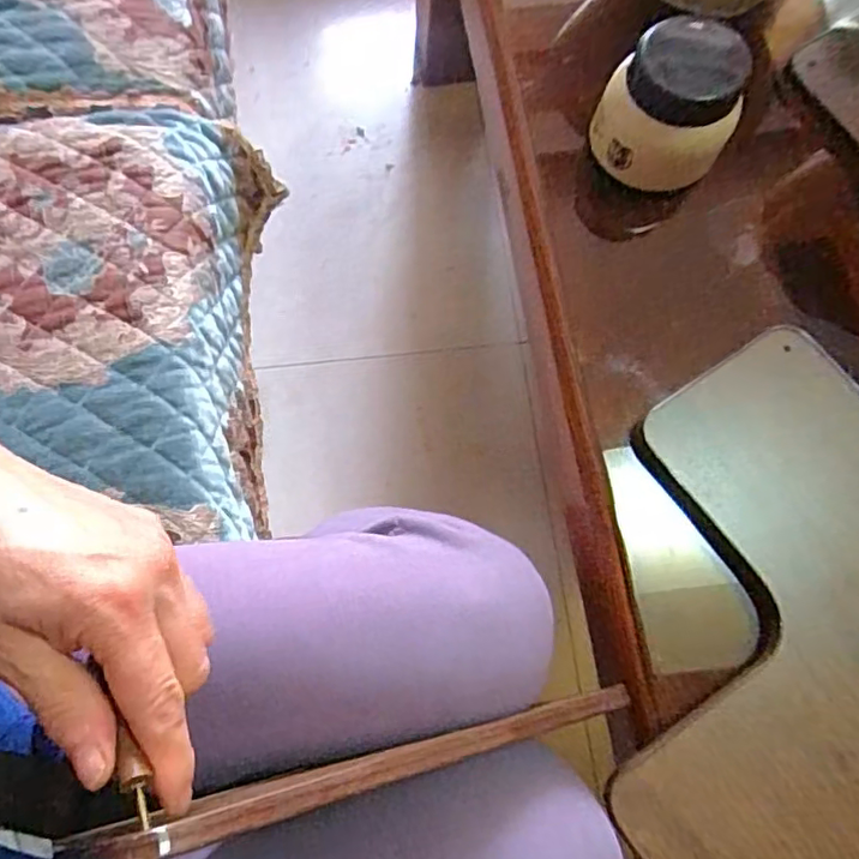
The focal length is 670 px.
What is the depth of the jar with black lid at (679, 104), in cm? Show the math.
Edges: (725, 24), (619, 183)
Physical size: about 12.0 cm
Size in the image = sqrt((725 - 619)^2 + (183 - 24)^2) = 191 px
Distance = focal length * physical size / size in the image = 670 * 12.0 / 191 = 42.1 cm
